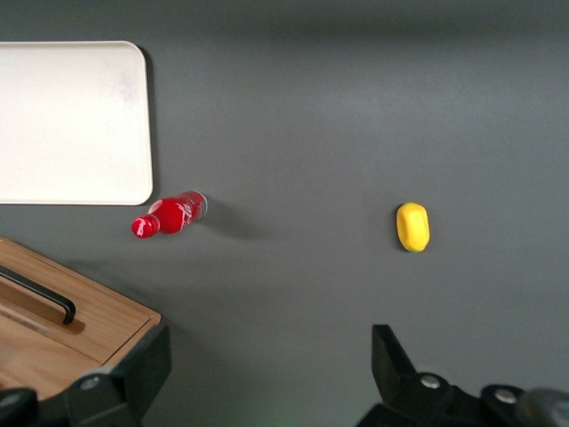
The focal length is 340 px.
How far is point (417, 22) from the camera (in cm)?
54.4
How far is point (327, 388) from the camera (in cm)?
63.4
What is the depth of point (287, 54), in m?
0.557
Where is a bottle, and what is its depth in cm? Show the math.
Position in the image: (171, 214)
Endpoints: (164, 198), (174, 233)
Apparent size = √((174 - 164)² + (233 - 198)²) = 36 px
Real size ≈ 5.3 cm
Distance = focal length × real size / apparent size = 340 × 5.3 / 36 = 50.1 cm
